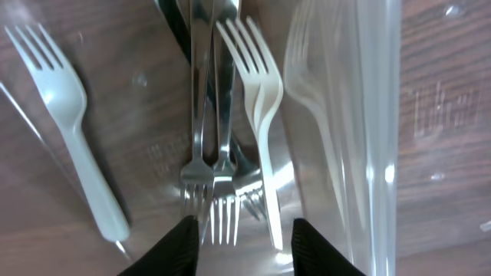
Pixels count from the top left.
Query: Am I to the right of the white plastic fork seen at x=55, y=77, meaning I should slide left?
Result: Yes.
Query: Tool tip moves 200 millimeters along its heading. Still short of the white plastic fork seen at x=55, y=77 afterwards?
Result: No.
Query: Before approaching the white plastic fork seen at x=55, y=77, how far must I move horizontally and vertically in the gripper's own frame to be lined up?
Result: Left: 107 millimeters, up: 42 millimeters.
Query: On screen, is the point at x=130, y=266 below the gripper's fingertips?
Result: Yes.
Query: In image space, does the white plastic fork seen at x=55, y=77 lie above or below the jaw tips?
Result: Above.
